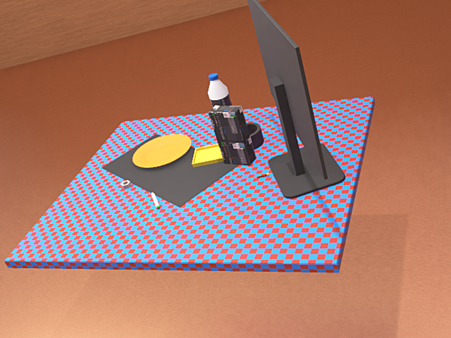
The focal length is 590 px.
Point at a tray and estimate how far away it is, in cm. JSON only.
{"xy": [207, 155], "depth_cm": 183.7}
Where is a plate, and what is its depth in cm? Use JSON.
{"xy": [161, 151], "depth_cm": 194.5}
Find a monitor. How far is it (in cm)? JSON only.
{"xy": [292, 113], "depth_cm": 148.5}
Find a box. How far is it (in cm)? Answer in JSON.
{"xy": [232, 134], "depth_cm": 168.7}
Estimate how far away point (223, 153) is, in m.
1.752
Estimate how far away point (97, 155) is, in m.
2.057
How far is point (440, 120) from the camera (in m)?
2.819
